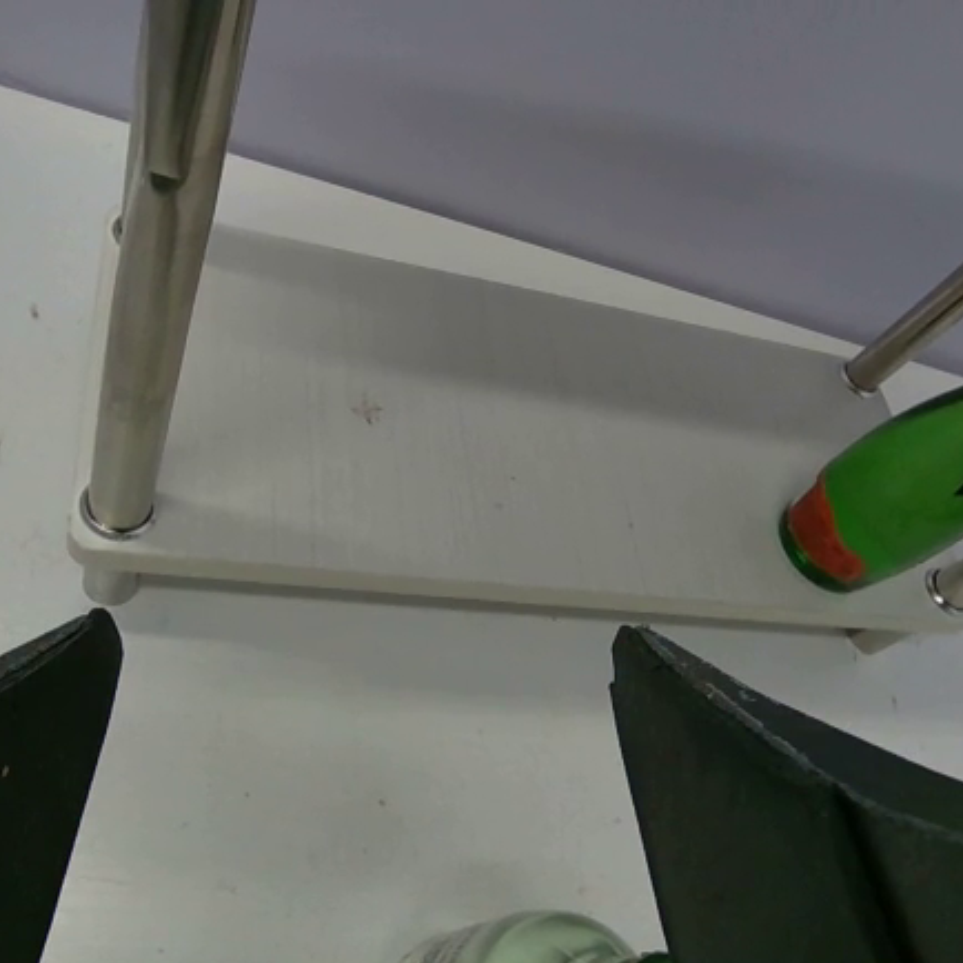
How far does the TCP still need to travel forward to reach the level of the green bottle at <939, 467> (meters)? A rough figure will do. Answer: 0.20 m
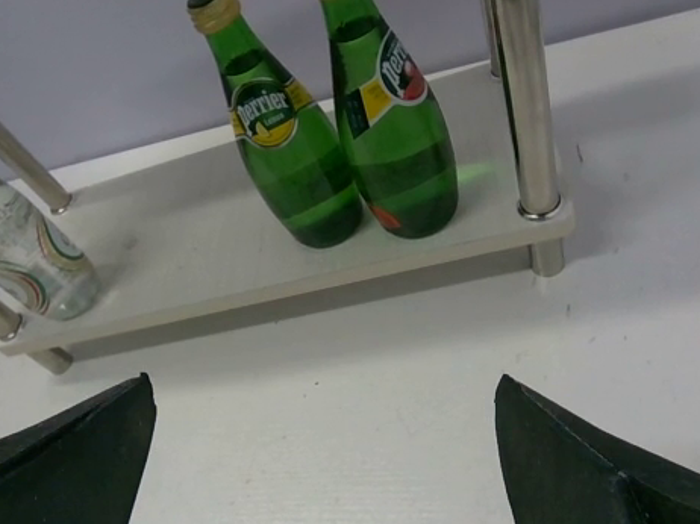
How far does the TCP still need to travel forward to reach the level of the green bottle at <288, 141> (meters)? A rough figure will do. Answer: 0.24 m
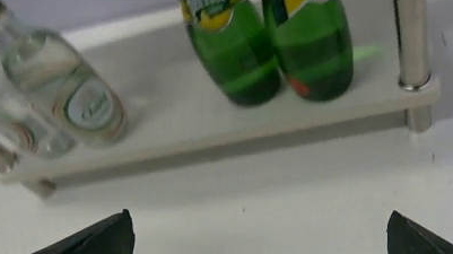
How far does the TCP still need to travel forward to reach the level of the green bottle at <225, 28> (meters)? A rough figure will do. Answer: 0.24 m
